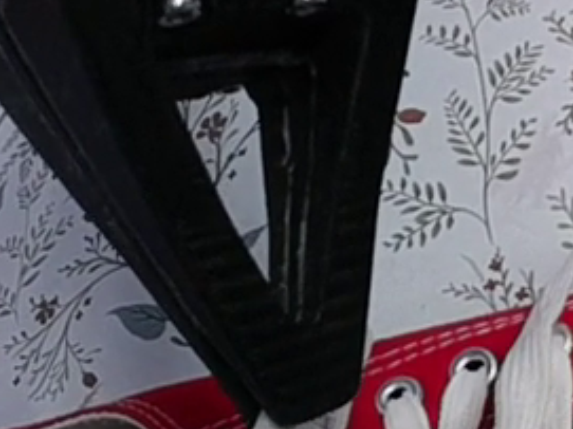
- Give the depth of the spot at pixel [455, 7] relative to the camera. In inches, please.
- 10.7 in
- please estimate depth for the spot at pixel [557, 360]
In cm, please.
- 12.6 cm
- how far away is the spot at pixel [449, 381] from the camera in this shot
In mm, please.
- 136 mm
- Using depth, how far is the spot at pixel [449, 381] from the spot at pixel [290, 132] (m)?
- 0.058 m
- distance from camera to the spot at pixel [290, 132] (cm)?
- 12.4 cm
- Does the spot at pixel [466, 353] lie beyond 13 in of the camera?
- Nope
